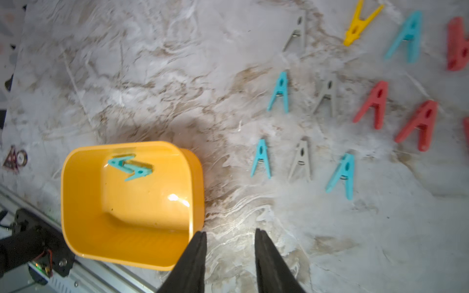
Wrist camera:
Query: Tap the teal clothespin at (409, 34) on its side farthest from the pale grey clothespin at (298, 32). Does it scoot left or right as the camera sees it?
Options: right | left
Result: left
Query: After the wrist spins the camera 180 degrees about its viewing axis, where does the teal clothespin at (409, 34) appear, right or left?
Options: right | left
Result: left
